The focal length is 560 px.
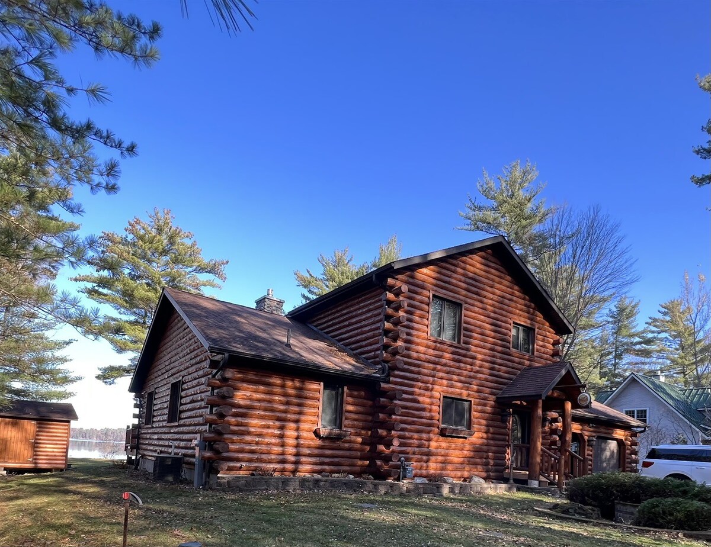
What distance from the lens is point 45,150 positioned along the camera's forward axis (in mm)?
8195

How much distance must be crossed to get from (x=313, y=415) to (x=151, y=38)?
403 inches

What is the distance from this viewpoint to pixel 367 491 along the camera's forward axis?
1427 centimetres

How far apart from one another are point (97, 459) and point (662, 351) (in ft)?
161

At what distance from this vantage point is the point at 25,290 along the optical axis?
11023mm

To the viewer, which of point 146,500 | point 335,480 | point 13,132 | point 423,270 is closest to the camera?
point 13,132

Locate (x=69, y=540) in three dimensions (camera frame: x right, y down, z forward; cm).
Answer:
(-406, 379, 792)

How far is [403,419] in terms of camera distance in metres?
16.0

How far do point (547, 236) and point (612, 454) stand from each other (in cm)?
1415

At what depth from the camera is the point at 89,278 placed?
119 ft

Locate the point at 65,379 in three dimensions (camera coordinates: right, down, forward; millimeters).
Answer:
(-15857, 5815, 30484)

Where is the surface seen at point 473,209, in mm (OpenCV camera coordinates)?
(8049, -4359, 38156)

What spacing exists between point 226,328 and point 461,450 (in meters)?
8.19

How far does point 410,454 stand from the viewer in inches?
631

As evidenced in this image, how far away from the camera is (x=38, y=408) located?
25.9 m

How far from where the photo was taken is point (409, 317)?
1666 centimetres

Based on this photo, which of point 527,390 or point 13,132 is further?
point 527,390

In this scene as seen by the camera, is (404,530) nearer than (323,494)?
Yes

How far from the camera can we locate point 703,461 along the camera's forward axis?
18.2 metres

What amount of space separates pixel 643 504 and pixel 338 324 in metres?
10.7

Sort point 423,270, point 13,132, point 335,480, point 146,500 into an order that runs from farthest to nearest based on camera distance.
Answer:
point 423,270 > point 335,480 > point 146,500 > point 13,132

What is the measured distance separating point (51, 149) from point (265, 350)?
7.33 metres
